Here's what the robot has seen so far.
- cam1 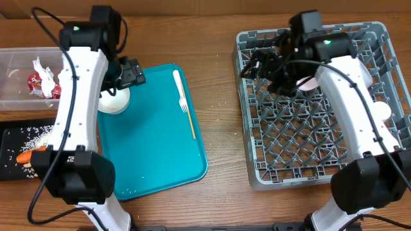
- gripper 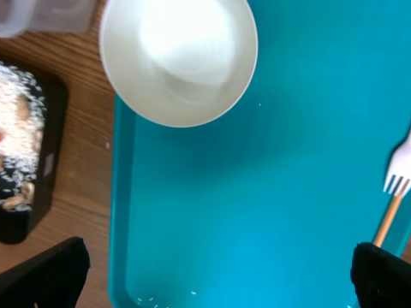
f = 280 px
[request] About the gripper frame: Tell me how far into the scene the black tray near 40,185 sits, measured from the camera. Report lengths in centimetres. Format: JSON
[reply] {"answer_cm": 28.1}
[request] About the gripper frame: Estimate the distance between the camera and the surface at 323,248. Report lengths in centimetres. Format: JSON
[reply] {"answer_cm": 29.2}
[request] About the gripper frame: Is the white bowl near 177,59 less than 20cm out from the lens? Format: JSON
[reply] {"answer": false}
